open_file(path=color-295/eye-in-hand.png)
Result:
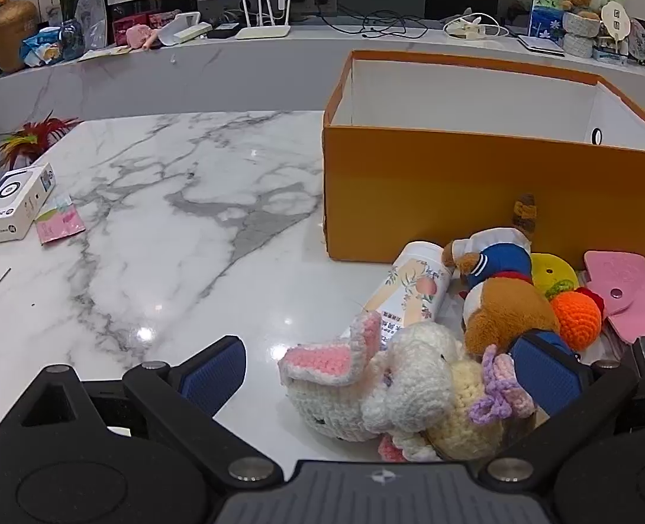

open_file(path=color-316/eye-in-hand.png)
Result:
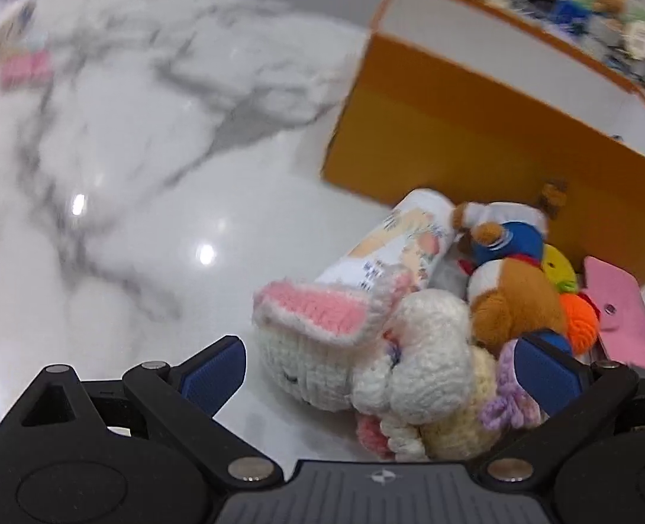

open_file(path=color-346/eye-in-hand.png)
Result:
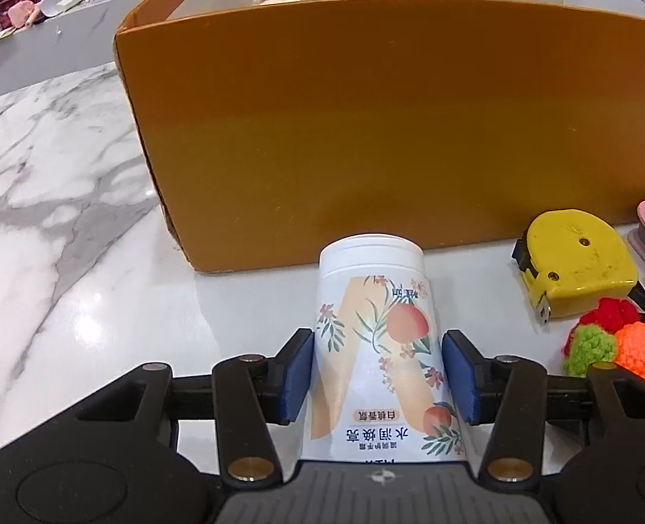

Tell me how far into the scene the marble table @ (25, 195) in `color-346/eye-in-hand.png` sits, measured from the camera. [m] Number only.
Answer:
0.265
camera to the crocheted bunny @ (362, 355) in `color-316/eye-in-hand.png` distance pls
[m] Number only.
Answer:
0.163
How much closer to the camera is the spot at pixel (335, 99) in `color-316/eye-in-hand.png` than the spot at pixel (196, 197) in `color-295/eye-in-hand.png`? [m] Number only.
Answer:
0.064
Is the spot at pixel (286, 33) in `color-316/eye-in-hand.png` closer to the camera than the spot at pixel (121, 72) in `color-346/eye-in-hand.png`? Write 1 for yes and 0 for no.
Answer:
0
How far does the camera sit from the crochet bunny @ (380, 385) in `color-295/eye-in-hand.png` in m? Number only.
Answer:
0.199
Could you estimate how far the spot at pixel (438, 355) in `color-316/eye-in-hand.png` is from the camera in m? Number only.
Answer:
0.148
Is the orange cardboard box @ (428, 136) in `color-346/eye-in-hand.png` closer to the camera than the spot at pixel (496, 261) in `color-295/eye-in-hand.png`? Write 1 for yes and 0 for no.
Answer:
1
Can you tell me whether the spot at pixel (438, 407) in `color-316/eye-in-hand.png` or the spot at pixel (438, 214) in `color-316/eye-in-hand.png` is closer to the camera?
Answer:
spot at pixel (438, 407) in `color-316/eye-in-hand.png`
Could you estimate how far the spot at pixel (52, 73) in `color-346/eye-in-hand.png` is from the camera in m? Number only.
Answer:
1.268
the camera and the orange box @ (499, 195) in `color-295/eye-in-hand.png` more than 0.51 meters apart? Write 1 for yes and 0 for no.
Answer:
0
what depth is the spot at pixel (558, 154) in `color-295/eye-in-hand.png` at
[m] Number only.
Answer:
0.270
